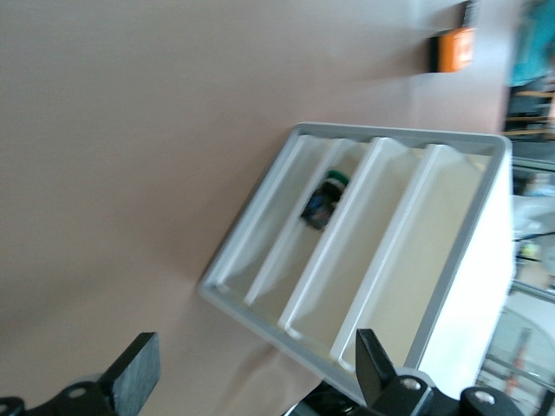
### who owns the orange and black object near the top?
can't tell from the photo

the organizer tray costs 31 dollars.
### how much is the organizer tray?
31 dollars

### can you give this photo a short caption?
robot gripper over a divided tray

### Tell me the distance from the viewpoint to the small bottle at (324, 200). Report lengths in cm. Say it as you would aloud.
Forty-five centimetres.

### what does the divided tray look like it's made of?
it seems to be made of plastic.

